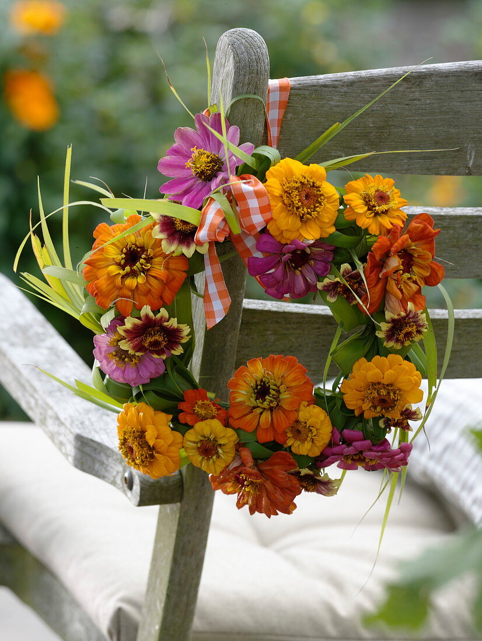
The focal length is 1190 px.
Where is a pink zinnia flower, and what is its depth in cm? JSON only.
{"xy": [362, 453], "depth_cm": 81.3}
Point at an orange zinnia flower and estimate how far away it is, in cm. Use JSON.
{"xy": [132, 269], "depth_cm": 78.6}
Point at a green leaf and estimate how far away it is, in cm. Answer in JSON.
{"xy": [154, 208], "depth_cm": 76.7}
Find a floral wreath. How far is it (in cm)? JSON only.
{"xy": [288, 267], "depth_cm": 79.4}
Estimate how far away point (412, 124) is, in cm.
85.4
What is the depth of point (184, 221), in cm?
78.8
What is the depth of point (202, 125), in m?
0.793
